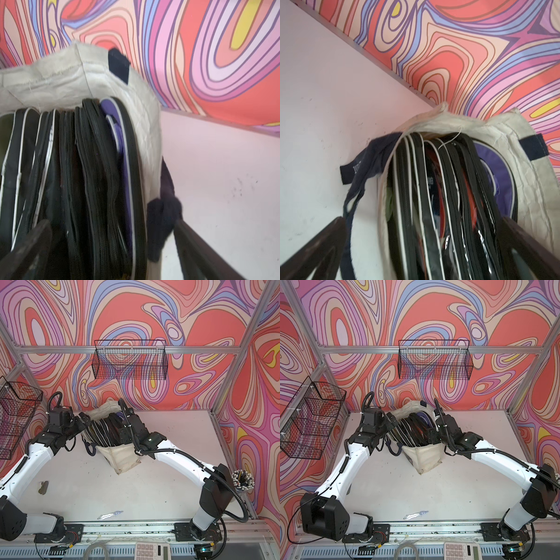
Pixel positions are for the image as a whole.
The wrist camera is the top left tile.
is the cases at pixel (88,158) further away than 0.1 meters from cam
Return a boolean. true
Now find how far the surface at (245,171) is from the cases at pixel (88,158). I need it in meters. Just about 0.394 meters.
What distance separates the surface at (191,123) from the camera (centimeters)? Maybe 50.1 centimeters.
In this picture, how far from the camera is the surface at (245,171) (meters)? I'd say 0.439 meters.
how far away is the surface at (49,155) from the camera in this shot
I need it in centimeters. The surface at (49,155) sits about 21.2 centimeters away.
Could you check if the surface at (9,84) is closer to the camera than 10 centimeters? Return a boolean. false
